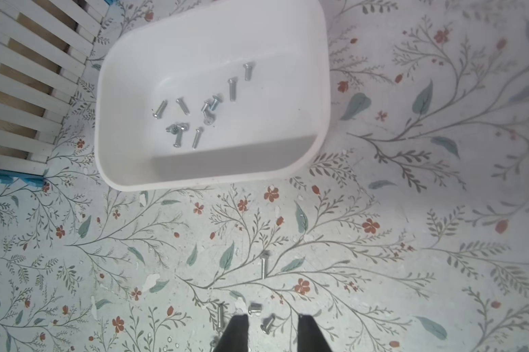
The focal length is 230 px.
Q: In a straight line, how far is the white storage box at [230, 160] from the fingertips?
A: I'd put it at 203 mm.
